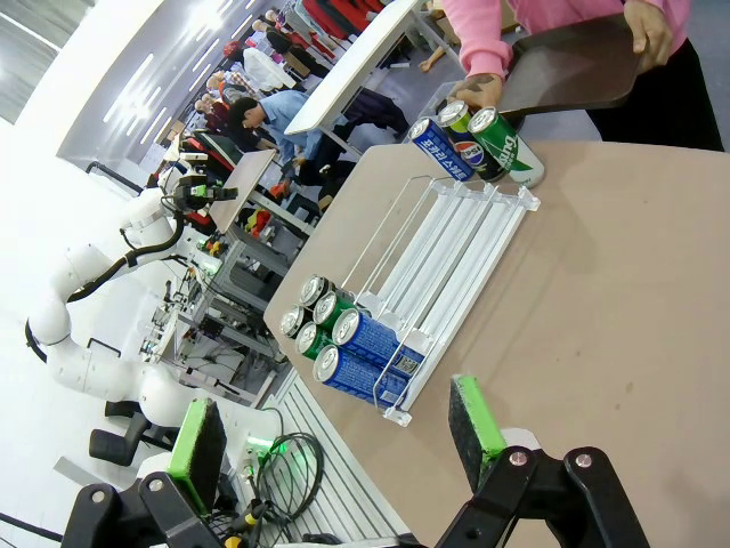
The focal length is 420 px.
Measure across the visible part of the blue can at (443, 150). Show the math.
Real size ≈ 13.4 cm
Edge pixels: (415, 124), (471, 175)
Apparent size = √((471 − 415)² + (175 − 124)²) = 76 px
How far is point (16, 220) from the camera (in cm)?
284.9
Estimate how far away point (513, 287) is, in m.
0.534
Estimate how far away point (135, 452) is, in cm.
276.0
